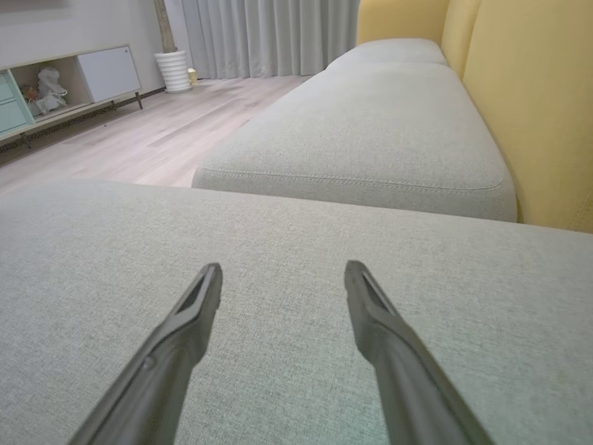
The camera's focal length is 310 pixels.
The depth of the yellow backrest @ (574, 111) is 0.4 m.
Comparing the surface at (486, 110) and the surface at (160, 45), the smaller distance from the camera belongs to the surface at (486, 110).
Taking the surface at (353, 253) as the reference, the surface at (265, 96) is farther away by 2.5 m.
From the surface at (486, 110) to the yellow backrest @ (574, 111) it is 0.4 m.
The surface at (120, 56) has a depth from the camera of 2.4 m.
